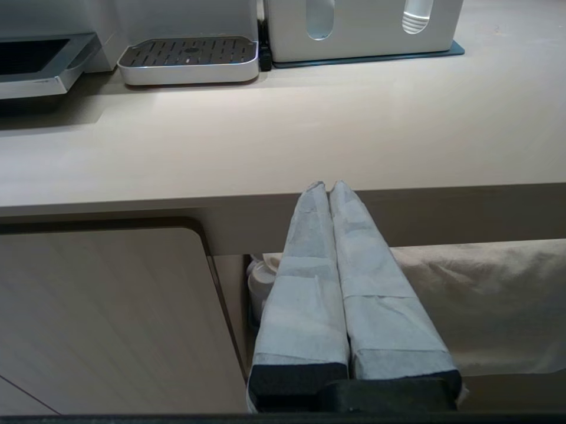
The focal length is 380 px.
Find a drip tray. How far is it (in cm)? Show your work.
Pixel: (207, 59)
Edges: (118, 63), (257, 58)
Span in pixels = sqrt((257 - 118)^2 + (63 - 58)^2) = 139 px
True span ≈ 18.6 cm
Distance = focal length * true span / span in pixels = 380 * 18.6 / 139 = 50.8 cm
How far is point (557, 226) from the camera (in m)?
0.431
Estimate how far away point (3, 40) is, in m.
0.497
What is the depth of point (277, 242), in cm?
43.1
